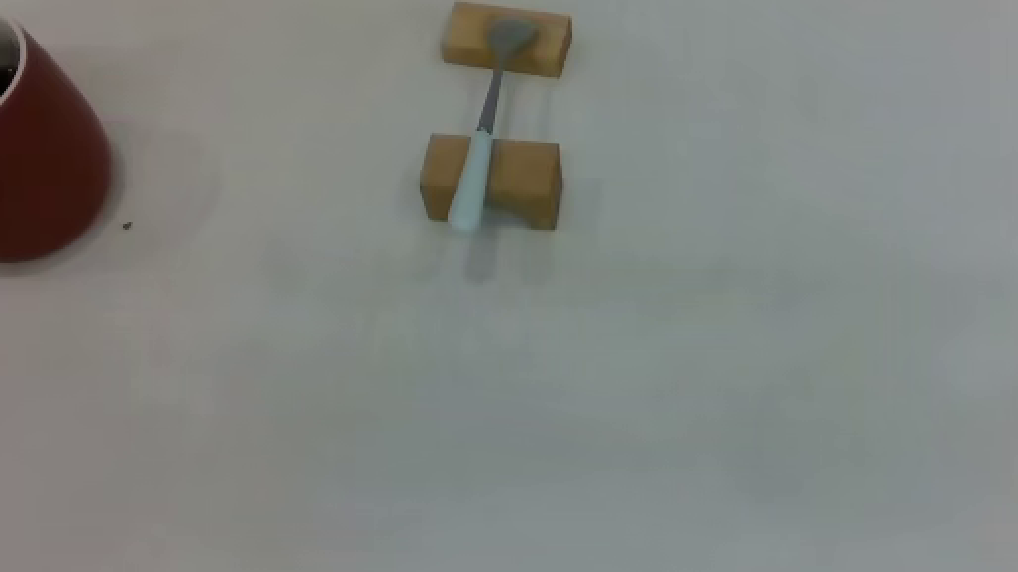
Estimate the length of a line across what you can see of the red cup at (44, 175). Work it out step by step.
Physical size ≈ 9.2 cm
Opposite edges: (44, 50), (44, 256)
Size in pixels = 256 - 50 = 206 px
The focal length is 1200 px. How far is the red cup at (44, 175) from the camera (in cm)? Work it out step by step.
Depth = focal length · physical size / size in pixels = 1200 · 9.2 / 206 = 53.6 cm
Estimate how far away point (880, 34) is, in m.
0.611
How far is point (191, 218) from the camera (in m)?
0.566
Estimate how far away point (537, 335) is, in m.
0.533
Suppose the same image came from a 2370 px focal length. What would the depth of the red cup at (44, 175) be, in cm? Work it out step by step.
Depth = focal length · physical size / size in pixels = 2370 · 9.2 / 206 = 105.8 cm
